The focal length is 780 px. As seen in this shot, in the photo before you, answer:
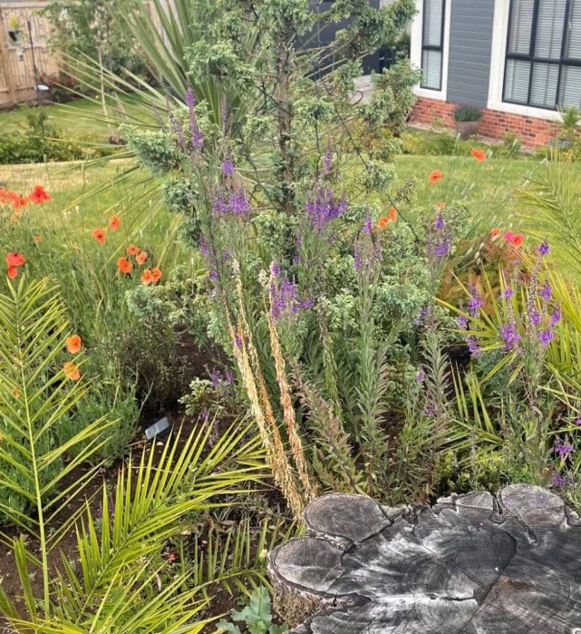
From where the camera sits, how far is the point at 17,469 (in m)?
2.78

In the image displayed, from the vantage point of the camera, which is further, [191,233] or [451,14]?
[451,14]

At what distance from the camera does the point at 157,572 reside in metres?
2.27

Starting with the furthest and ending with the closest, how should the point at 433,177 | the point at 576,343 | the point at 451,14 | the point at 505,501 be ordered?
1. the point at 451,14
2. the point at 433,177
3. the point at 576,343
4. the point at 505,501

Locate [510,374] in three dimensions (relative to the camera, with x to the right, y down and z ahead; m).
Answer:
(0.77, 0.20, 2.70)

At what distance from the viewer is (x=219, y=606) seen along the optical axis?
2433 millimetres

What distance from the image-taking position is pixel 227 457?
9.06ft

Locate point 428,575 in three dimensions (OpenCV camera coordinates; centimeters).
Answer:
(32, 60, 179)

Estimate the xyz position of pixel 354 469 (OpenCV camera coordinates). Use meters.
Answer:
(0.21, 0.50, 2.53)

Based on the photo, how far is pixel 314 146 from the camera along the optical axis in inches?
133

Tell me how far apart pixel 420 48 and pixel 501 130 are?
3.20m

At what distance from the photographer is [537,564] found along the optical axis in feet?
5.85

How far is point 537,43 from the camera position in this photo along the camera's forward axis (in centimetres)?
1345

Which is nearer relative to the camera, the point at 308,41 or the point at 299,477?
the point at 299,477

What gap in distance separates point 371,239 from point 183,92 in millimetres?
2608

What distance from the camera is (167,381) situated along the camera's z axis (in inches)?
142

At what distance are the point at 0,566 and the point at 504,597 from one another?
1818 mm

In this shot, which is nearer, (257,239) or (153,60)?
(257,239)

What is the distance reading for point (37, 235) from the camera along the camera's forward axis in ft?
13.7

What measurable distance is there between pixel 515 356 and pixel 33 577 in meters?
1.78

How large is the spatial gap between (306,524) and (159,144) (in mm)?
1668

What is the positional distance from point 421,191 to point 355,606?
19.4 ft

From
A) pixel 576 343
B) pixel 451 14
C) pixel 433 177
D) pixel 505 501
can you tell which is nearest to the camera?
pixel 505 501
